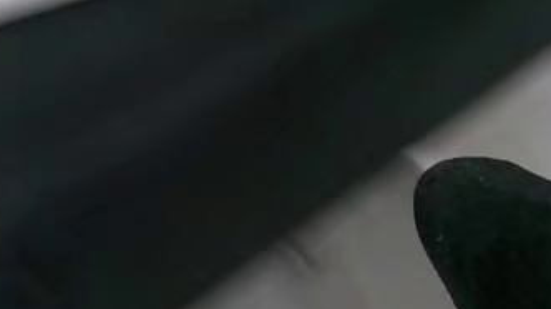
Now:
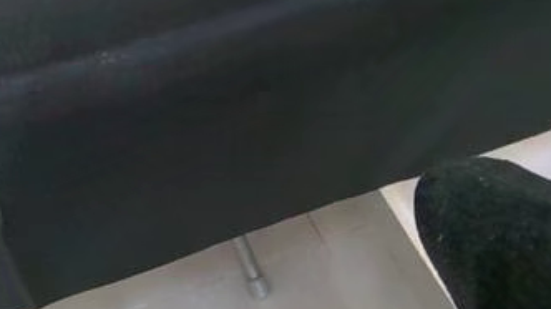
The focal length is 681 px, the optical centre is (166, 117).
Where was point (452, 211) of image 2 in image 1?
on the gripper
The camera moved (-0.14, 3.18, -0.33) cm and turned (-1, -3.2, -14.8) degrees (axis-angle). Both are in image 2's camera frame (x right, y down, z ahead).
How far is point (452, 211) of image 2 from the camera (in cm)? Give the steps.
Match in image 1: it moves with the camera, so can't triangulate
Depth by eye ≈ 9.0 cm
